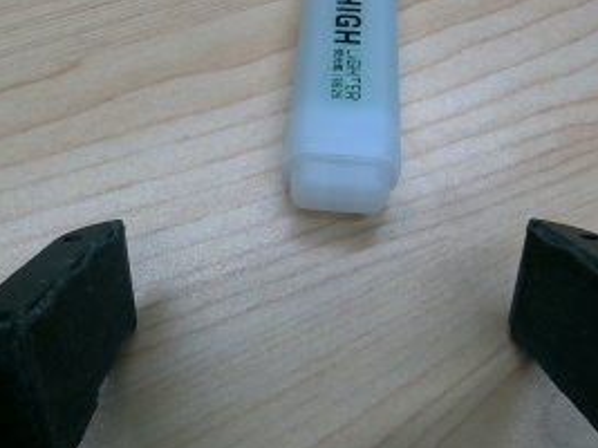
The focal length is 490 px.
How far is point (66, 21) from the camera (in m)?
0.137
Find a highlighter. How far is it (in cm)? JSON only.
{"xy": [341, 137], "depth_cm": 10.4}
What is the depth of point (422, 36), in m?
0.137
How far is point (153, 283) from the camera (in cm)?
10.6
